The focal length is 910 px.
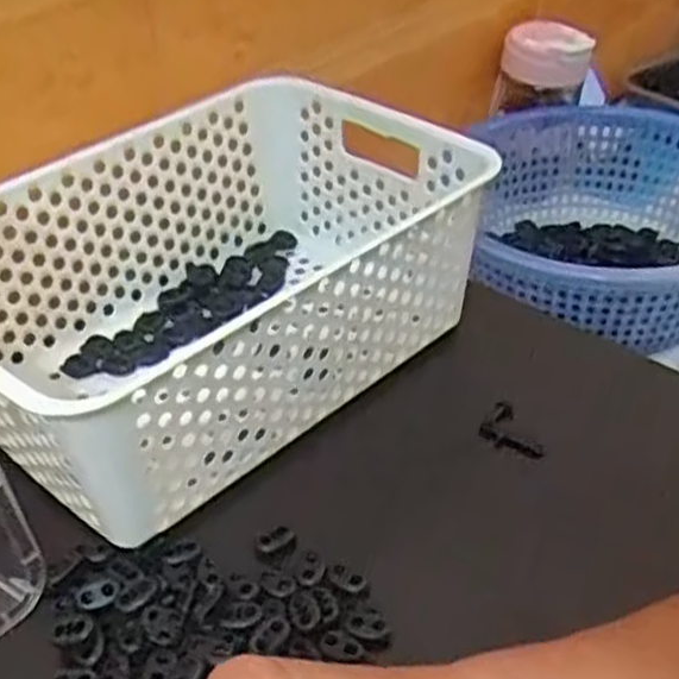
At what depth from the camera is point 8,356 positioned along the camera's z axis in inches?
22.15

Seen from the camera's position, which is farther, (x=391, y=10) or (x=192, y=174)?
(x=391, y=10)

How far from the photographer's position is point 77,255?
22.77 inches

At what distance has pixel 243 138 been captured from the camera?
2.111ft

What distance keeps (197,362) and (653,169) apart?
1.810 feet

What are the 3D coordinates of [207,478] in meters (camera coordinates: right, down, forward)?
(-0.068, 0.072, 0.468)

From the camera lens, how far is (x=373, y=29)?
800 mm

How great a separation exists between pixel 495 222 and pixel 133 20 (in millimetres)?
387

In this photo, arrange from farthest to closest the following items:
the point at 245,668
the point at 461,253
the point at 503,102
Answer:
the point at 503,102 > the point at 461,253 > the point at 245,668

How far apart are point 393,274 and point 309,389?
0.253 ft

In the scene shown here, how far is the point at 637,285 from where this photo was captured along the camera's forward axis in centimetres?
62.3

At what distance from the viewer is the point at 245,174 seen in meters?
0.650

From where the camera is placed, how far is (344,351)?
0.498 metres

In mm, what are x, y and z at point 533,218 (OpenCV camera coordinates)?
(183, -114, 869)

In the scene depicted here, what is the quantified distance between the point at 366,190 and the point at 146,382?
282mm

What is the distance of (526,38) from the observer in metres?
0.806

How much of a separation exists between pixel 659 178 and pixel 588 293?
0.761 feet

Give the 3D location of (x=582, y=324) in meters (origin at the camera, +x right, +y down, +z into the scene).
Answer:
(0.180, -0.011, 0.677)

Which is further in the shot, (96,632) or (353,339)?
(353,339)

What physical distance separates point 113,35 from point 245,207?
143 millimetres

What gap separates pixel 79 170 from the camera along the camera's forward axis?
56.0 cm

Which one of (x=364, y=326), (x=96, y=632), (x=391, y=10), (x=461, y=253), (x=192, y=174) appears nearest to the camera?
(x=96, y=632)

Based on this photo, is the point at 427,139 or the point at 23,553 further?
the point at 427,139
